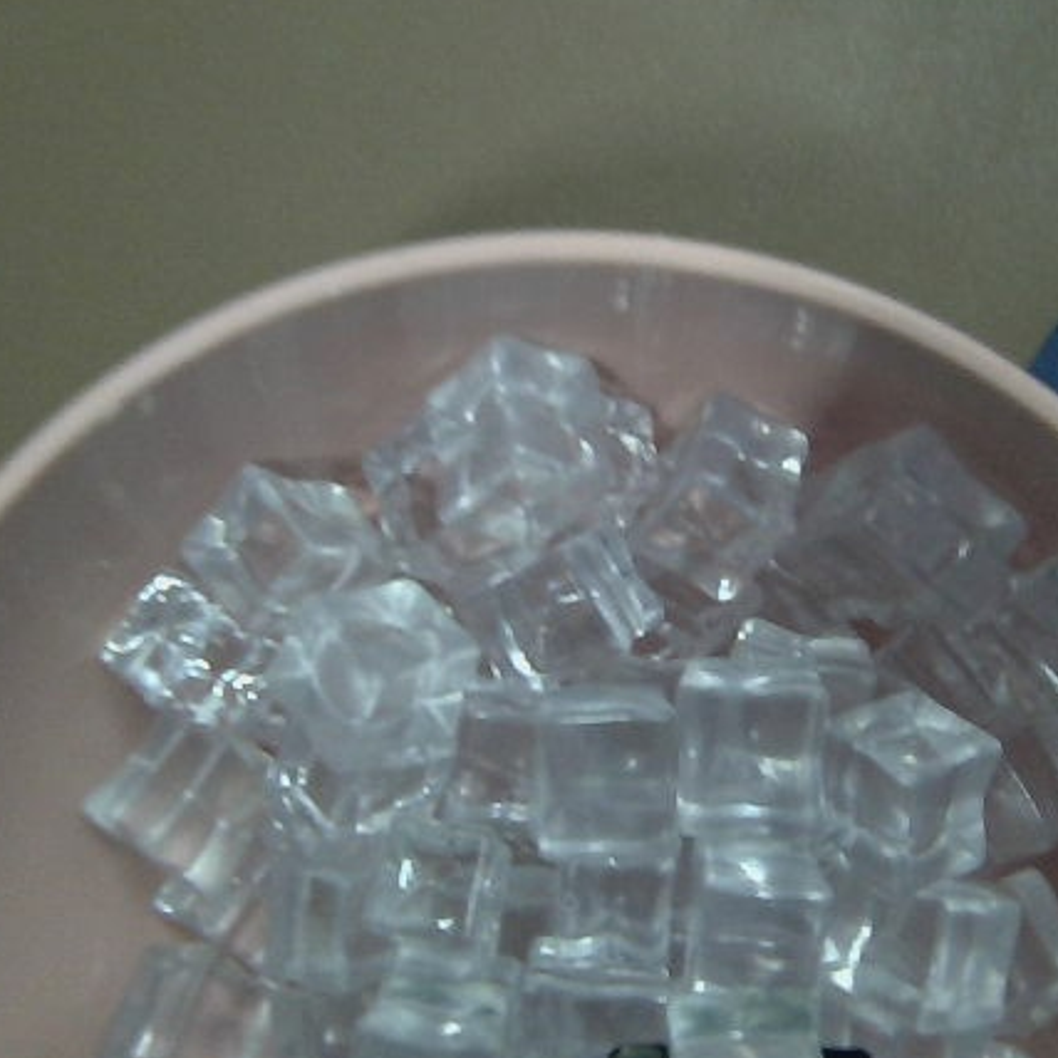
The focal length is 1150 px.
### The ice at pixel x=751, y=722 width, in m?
Best guess: 0.021m.

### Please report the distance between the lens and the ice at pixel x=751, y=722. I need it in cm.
Roughly 17.8cm.

